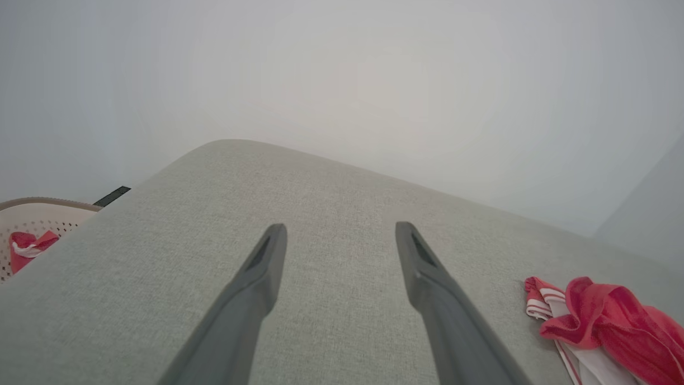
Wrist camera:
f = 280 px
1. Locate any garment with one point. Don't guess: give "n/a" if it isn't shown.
(x=604, y=327)
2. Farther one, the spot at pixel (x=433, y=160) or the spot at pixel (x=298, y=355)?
Between the spot at pixel (x=433, y=160) and the spot at pixel (x=298, y=355), the greater distance from the camera belongs to the spot at pixel (x=433, y=160).
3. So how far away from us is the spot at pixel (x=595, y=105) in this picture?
Relative to the camera, the spot at pixel (x=595, y=105) sits at a depth of 582 millimetres.
